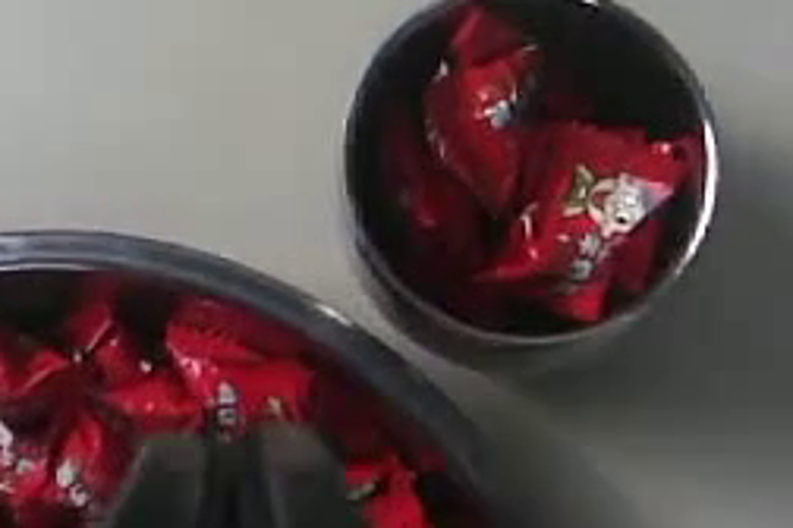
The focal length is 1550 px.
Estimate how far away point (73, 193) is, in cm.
36.7
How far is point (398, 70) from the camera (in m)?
0.284
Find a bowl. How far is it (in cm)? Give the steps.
Position in the image: (640, 83)
Edge pixels: (344, 176), (715, 176)
Size in pixels = 715 - 344 = 371 px
Actual size ≈ 6.5 cm
Distance = focal length * actual size / size in pixels = 1550 * 6.5 / 371 = 27.2 cm
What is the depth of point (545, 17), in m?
0.284
